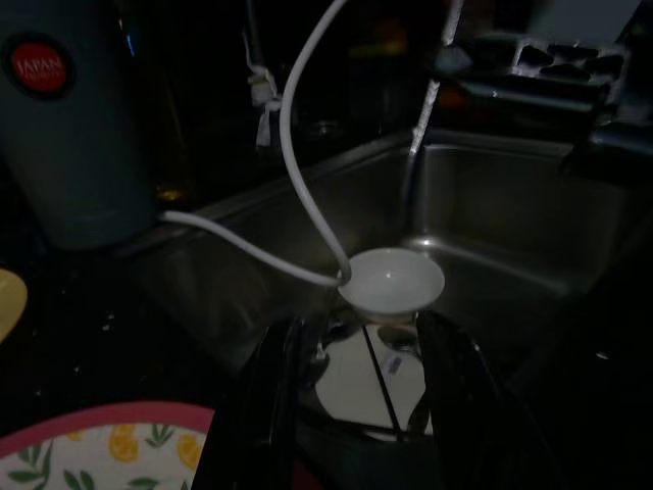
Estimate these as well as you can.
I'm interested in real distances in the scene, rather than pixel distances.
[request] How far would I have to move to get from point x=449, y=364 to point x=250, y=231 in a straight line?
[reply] about 16.6 inches
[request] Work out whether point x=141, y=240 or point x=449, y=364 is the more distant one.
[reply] point x=141, y=240
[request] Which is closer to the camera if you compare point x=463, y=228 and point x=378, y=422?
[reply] point x=378, y=422
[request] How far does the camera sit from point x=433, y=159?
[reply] about 24.7 inches
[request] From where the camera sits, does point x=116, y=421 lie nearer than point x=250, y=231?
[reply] yes
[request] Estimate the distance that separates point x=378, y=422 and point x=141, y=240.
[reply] about 12.0 inches
